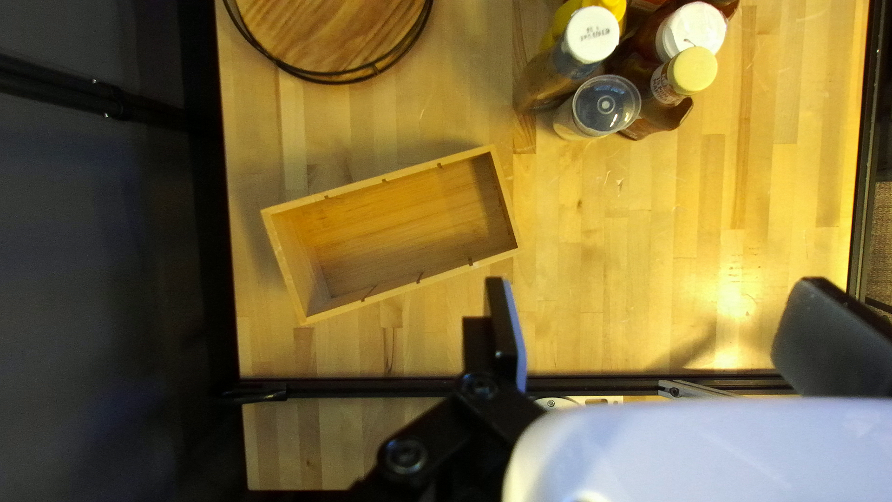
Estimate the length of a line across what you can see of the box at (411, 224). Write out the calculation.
Real span ≈ 26.3 cm
Edges: (280, 269), (503, 193)
Apparent span = √((503 - 280)² + (269 - 193)²) = 236 px
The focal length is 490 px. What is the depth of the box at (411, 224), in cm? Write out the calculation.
Depth = focal length · real span / apparent span = 490 · 26.3 / 236 = 54.6 cm
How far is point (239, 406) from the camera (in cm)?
70.1
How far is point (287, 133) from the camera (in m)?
0.60
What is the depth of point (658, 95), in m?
0.43
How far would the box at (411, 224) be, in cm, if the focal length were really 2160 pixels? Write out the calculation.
Depth = focal length · real span / apparent span = 2160 · 26.3 / 236 = 240.7 cm
